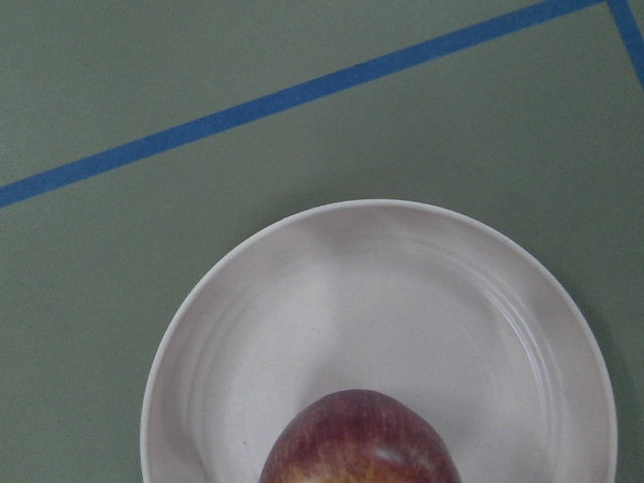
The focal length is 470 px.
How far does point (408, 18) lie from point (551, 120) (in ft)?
0.286

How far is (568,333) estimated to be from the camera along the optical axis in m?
0.202

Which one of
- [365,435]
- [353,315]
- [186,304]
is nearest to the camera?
[365,435]

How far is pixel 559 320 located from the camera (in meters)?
0.202

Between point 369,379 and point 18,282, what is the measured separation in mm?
176

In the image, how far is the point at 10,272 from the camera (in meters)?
0.227

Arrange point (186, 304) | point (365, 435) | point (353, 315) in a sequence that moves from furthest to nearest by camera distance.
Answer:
point (353, 315)
point (186, 304)
point (365, 435)

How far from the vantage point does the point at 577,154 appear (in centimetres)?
22.8

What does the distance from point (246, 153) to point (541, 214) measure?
14.7 cm

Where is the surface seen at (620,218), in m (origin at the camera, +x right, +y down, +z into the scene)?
(0.144, -0.012, 0.225)

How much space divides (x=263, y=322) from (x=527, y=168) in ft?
0.484

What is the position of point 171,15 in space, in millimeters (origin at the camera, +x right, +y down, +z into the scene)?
(-76, -115, 234)

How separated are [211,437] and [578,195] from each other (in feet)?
0.683

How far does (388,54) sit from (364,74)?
16 mm

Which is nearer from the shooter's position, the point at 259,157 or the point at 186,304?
the point at 186,304

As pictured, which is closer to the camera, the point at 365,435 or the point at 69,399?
the point at 365,435

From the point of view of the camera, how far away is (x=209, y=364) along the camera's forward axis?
8.36 inches

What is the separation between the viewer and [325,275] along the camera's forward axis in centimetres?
21.7

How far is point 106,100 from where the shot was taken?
23.2 cm

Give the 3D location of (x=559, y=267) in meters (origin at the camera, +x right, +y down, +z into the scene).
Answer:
(0.114, 0.011, 0.224)

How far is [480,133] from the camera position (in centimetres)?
22.9

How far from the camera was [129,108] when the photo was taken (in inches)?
9.11

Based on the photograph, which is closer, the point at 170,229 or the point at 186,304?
the point at 186,304
